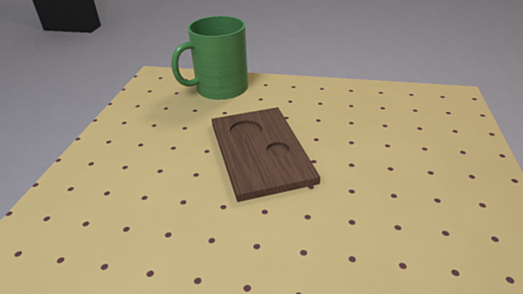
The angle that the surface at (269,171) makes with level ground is 0 degrees.
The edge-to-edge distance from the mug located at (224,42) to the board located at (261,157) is 6.2 cm.
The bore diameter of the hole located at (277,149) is 2.8 cm.
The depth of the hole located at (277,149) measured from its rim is 0.5 cm.
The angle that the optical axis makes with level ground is 38 degrees.
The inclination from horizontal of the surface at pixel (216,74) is 90 degrees.
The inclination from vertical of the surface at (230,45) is 0 degrees.
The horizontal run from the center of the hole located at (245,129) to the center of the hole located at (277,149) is 5.8 cm.
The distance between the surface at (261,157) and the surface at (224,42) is 18.1 cm.
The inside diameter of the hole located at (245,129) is 4.3 cm.
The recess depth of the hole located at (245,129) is 0.5 cm.
